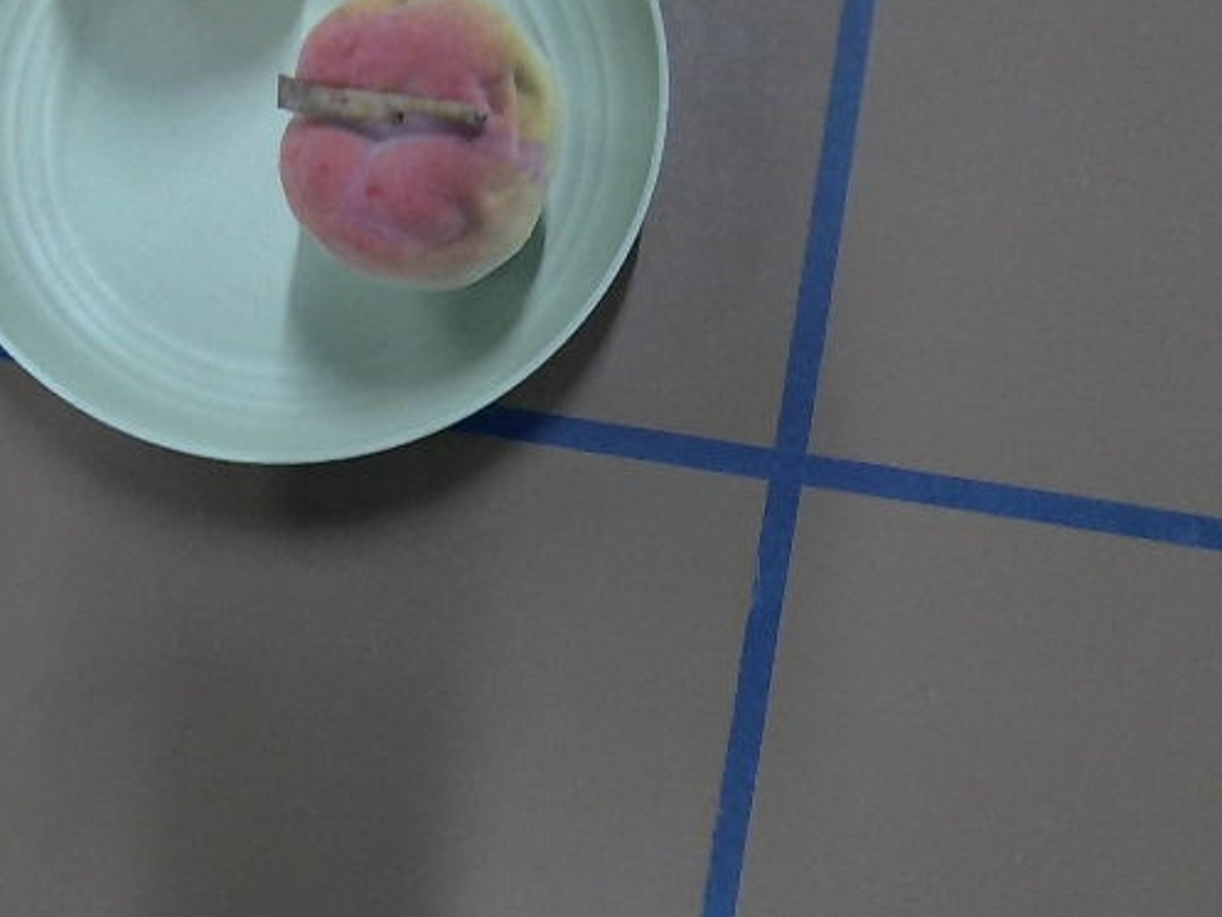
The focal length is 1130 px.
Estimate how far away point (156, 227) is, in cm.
35.9
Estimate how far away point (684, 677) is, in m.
0.352
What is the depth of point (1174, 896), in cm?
34.3
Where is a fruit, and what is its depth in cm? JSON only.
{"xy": [416, 185], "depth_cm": 29.0}
